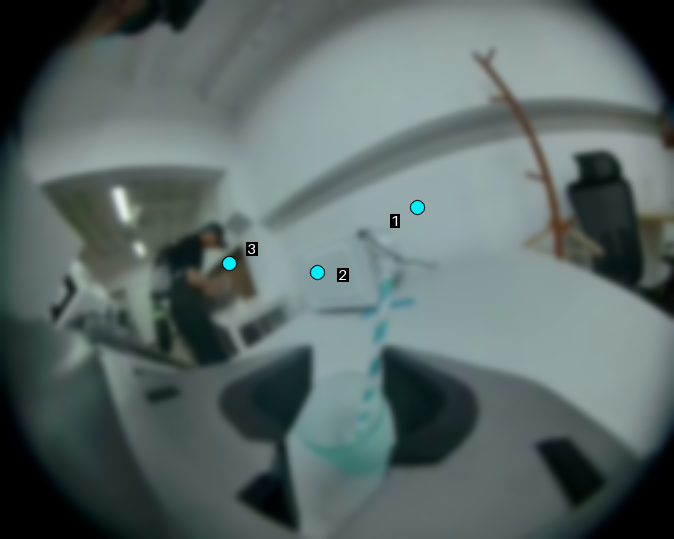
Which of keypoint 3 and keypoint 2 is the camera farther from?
keypoint 3

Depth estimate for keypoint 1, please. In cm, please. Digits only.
86.6

